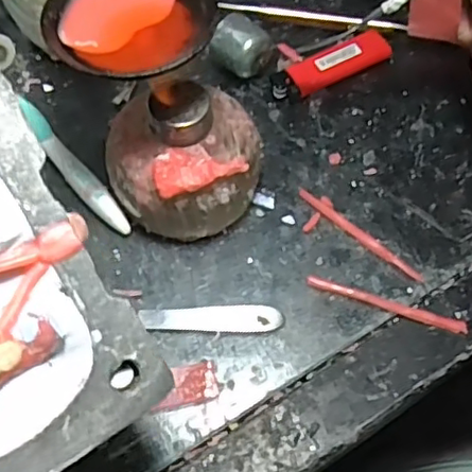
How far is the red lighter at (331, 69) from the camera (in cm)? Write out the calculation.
Opposite edges: (271, 92), (387, 41)
Real size ≈ 7.8 cm
Size in pixels = √((387 - 271)² + (92 - 41)²) = 127 px
Focal length ≈ 650 px
Distance from the camera = focal length · real size / size in pixels = 650 · 7.8 / 127 = 39.9 cm
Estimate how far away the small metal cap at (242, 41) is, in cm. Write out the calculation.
Opposite edges: (215, 29), (270, 63)
Real size ≈ 3.8 cm
Size in pixels = √((270 - 215)² + (63 - 29)²) = 65 px
Distance from the camera = focal length · real size / size in pixels = 650 · 3.8 / 65 = 38.0 cm
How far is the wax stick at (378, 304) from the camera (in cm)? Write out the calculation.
Opposite edges: (306, 282), (468, 330)
Real size ≈ 8.3 cm
Size in pixels = √((468 - 306)² + (330 - 282)²) = 169 px
Distance from the camera = focal length · real size / size in pixels = 650 · 8.3 / 169 = 31.9 cm
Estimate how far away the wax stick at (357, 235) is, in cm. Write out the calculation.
Opposite edges: (307, 221), (424, 280)
Real size ≈ 6.9 cm
Size in pixels = √((424 - 307)² + (280 - 221)²) = 131 px
Distance from the camera = focal length · real size / size in pixels = 650 · 6.9 / 131 = 34.2 cm
